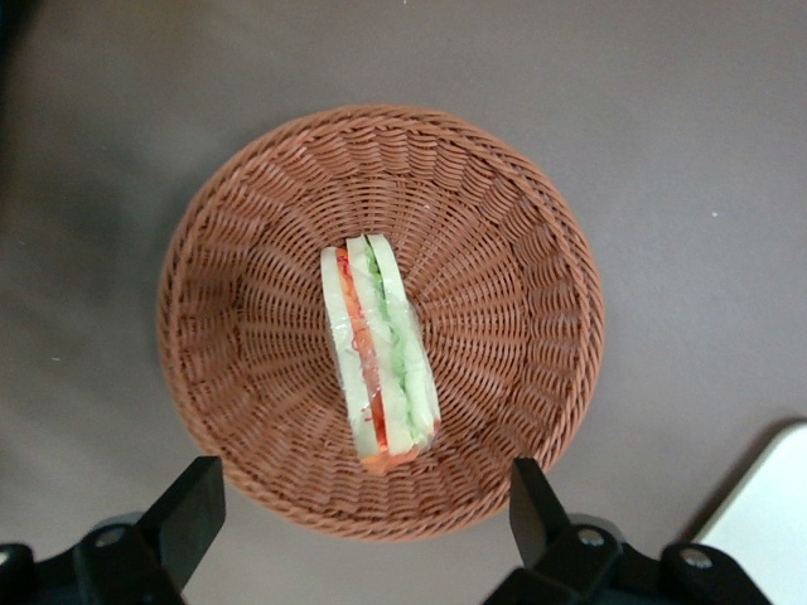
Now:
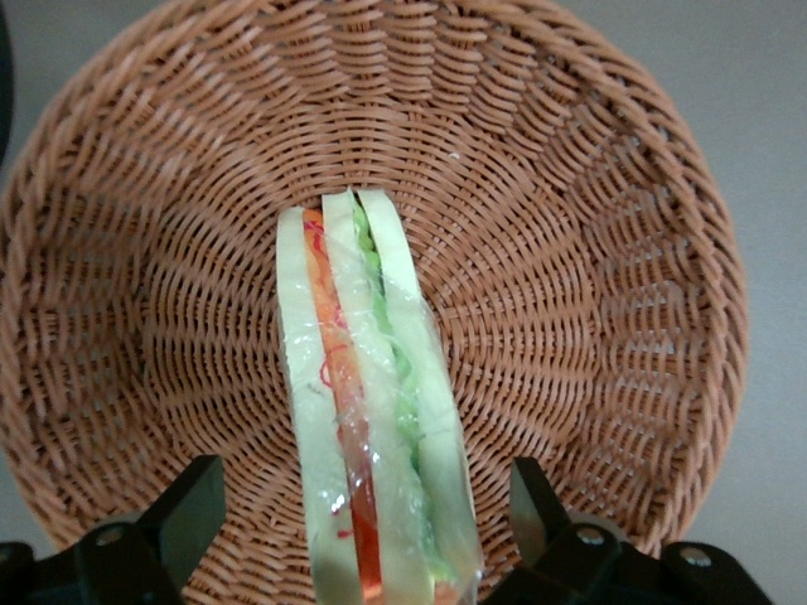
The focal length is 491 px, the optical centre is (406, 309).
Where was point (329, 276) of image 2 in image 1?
[353, 289]
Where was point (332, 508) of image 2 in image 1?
[361, 408]
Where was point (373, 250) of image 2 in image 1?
[378, 272]
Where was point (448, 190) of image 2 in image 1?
[423, 229]
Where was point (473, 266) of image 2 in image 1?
[441, 276]
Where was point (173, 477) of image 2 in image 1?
[263, 416]
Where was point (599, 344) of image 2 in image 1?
[528, 320]
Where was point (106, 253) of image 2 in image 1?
[218, 281]
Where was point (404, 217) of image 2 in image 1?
[397, 248]
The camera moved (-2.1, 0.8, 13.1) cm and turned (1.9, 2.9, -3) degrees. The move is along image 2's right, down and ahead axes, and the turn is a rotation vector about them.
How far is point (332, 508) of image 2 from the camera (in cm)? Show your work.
Match in image 1: (361, 408)
Lens distortion: small
Without the rotation = (361, 408) rotated by (-1.9, -2.9, 3) degrees = (330, 423)
Shift in y = 423 - 508 = -85 px
Pixels from centre = 423 - 309 = 114 px
Depth = (focal length * move down - pixels from centre * move ahead) / shift = (491 * 0.8 - 114 * 13.1) / (-85) = (392.8 - 1493.4) / (-85) = -1100.6 / (-85) = 12.9 cm
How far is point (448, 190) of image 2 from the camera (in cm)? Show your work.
Match in image 1: (423, 229)
Lens distortion: small
Without the rotation = (423, 229) rotated by (-1.9, -2.9, 3) degrees = (402, 246)
Shift in y = 246 - 190 = 56 px
Pixels from centre = 246 - 309 = -63 px
Depth = (focal length * move down - pixels from centre * move ahead) / shift = (491 * 0.8 - (-63) * 13.1) / 56 = (392.8 - (-825.3)) / 56 = 1218.1 / 56 = 21.8 cm
